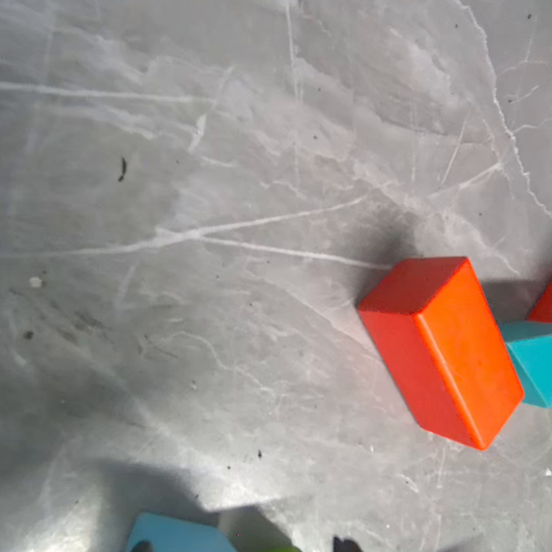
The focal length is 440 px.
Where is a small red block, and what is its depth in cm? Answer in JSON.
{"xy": [428, 318], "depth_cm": 13.9}
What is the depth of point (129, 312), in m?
0.12
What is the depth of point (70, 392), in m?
0.12
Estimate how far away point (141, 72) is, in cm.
12.2
